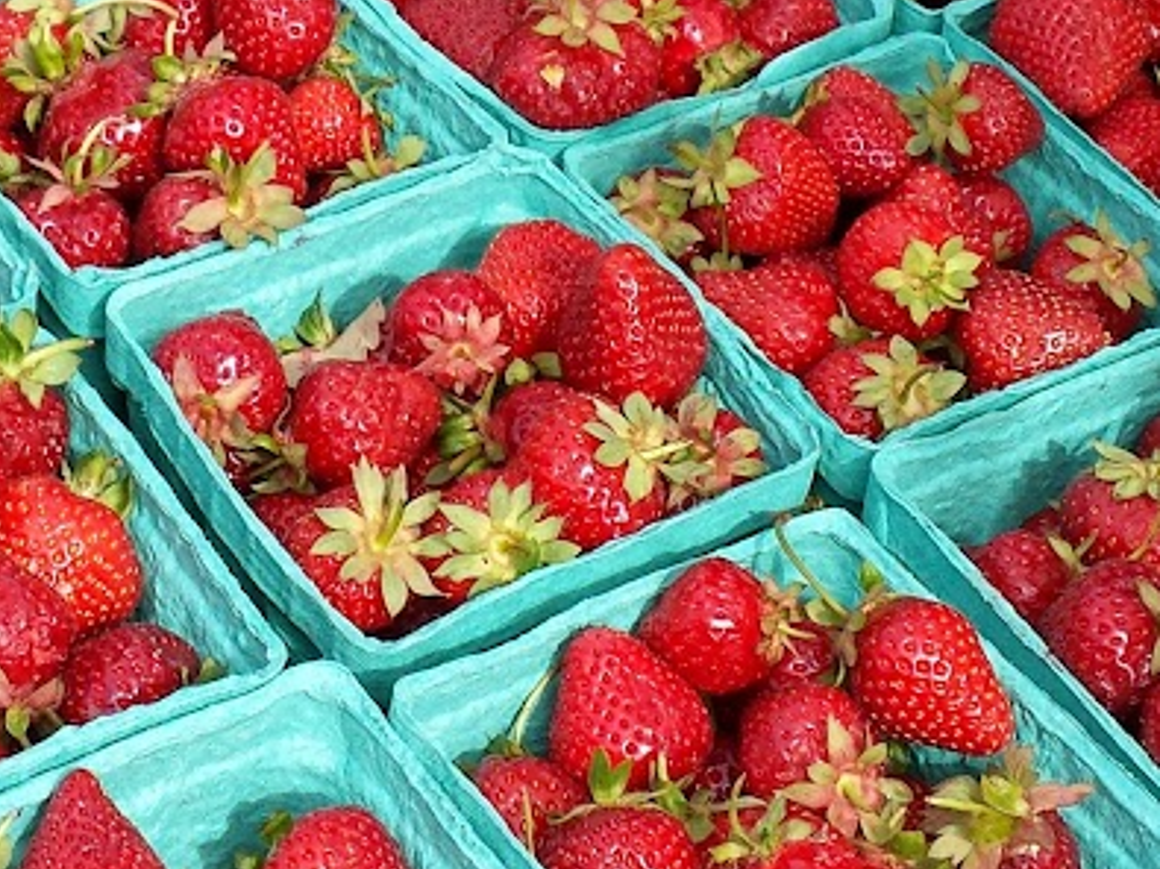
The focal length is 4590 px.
> Distance of the green cardboard berry basket at <353, 289> relative to pixel <107, 1> in cm?
approximately 8.3 cm
> In this picture, how far from the camera is pixel <832, 418> in cm?
approximately 90.3 cm
> Tell me the distance between the camera and the green cardboard berry basket at <353, 289>. [cm]
approximately 93.5 cm
